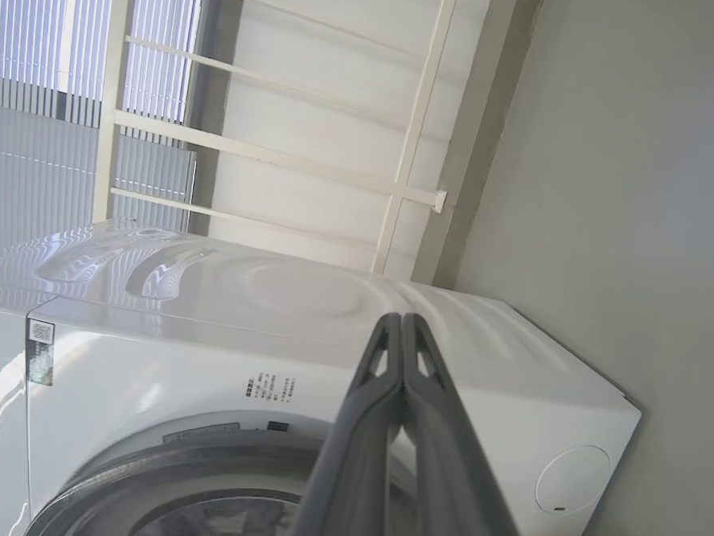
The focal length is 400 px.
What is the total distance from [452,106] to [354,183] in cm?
40.3

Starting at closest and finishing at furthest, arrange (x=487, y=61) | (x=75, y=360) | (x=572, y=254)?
(x=75, y=360) < (x=572, y=254) < (x=487, y=61)

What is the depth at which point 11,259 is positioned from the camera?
45.9 centimetres

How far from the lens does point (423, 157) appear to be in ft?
3.972

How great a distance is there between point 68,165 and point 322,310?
1.129m

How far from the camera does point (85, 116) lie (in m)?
1.198

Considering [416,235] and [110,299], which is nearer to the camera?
[110,299]

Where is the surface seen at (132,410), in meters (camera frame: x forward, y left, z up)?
(0.381, 0.207, -0.131)

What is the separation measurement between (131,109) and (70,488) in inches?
41.57

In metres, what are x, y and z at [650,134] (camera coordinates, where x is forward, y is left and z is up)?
(0.535, -0.426, 0.194)

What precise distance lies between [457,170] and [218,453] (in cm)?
95.6

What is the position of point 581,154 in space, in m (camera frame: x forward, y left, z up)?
(0.684, -0.407, 0.206)

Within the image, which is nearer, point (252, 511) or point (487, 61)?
point (252, 511)

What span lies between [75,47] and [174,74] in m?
0.331

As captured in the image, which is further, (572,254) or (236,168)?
(236,168)

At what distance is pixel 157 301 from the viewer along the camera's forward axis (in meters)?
0.450

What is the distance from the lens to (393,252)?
4.142 ft

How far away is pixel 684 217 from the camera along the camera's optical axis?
1.512 feet

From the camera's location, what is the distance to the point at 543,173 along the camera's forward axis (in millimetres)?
796

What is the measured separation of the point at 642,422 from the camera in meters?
0.469

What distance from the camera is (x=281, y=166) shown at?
1.111m

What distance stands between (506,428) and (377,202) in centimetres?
86.8

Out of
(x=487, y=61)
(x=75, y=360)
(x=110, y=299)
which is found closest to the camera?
(x=75, y=360)
